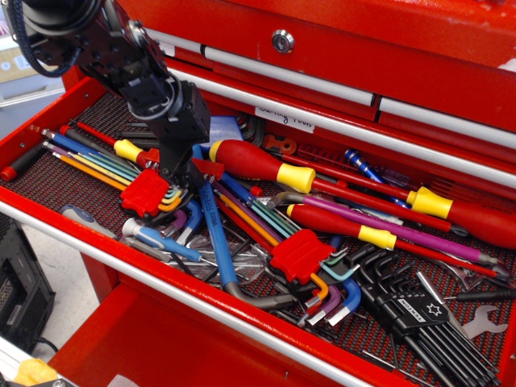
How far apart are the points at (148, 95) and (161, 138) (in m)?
0.056
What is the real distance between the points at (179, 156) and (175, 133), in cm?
1.9
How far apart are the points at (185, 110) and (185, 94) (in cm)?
1.5
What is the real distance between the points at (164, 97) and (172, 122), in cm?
2.5
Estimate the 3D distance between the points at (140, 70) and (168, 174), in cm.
9.2
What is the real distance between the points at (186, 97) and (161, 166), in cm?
6.6
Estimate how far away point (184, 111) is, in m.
0.386
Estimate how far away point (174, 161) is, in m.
0.419
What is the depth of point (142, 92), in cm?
37.1
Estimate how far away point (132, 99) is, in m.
0.374
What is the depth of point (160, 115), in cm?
38.7
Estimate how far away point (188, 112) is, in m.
0.387
